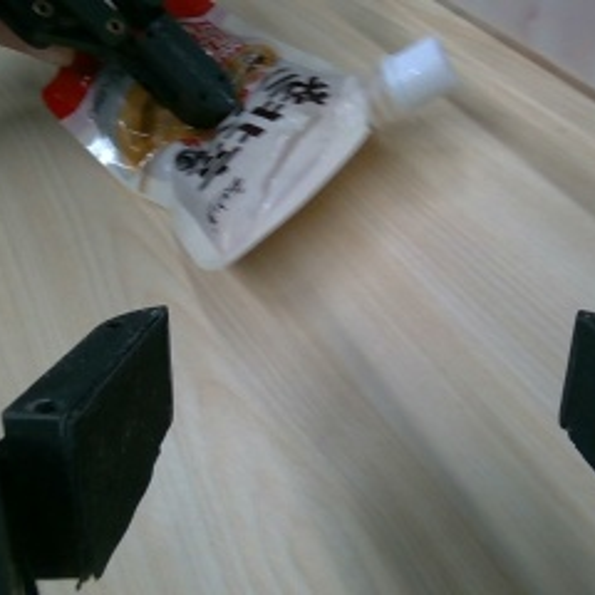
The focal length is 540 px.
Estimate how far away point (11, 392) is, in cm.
18.8
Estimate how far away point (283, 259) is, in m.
0.18
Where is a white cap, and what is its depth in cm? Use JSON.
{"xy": [417, 75], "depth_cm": 16.5}
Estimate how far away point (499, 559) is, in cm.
11.9
